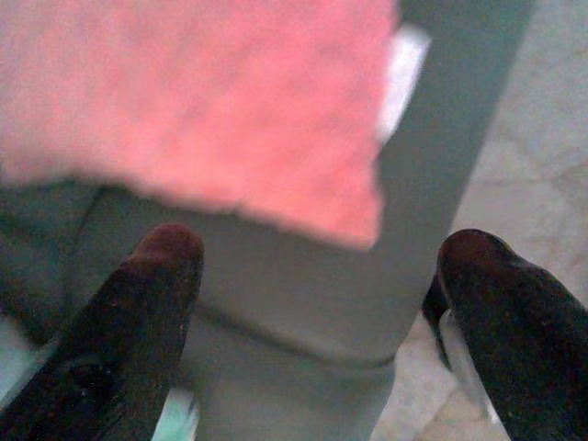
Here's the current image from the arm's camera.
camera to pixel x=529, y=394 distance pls 6.6cm
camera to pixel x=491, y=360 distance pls 7.7cm
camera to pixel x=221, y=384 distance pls 26.6cm
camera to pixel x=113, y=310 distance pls 6.4cm
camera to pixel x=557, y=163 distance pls 66.8cm
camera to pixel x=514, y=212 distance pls 68.4cm
